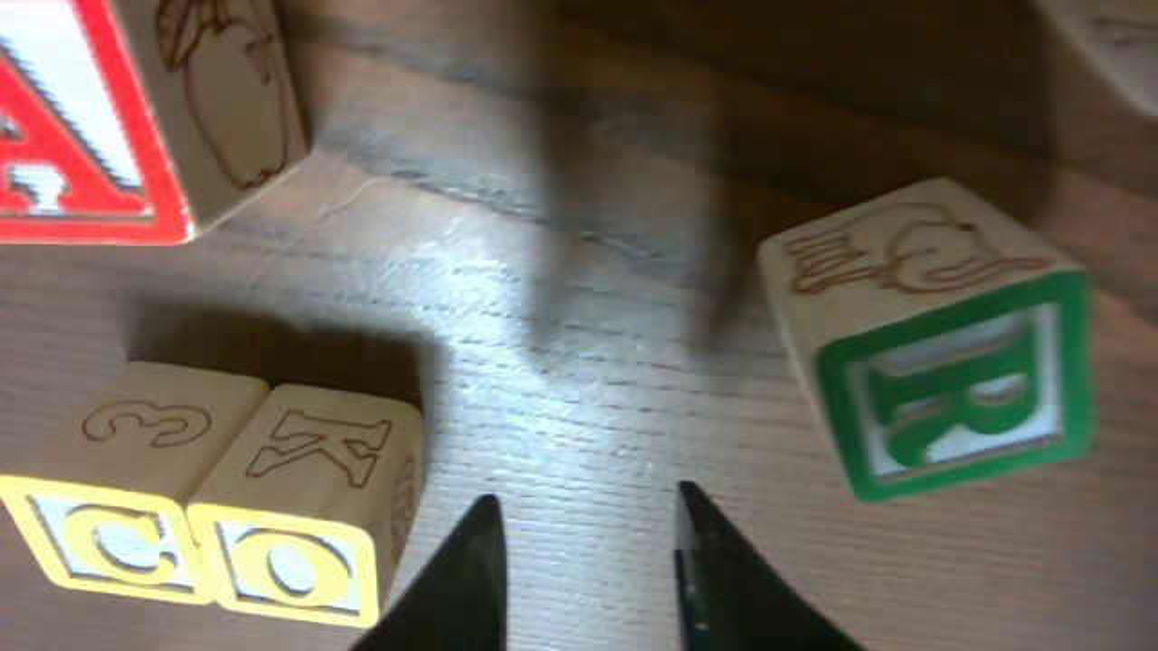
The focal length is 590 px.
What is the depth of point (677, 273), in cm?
9.9
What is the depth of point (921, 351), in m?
0.069
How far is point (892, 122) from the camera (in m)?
0.084
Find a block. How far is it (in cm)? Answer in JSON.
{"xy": [930, 299], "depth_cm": 6.8}
